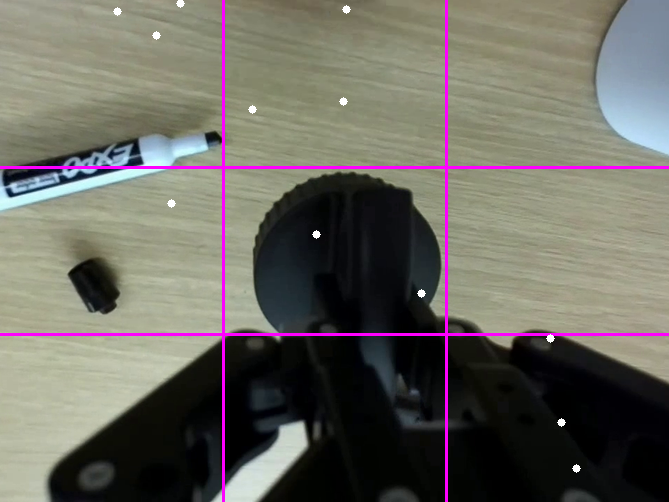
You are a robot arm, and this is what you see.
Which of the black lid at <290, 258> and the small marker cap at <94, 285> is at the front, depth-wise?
The black lid
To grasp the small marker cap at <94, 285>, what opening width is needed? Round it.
0.02 meters
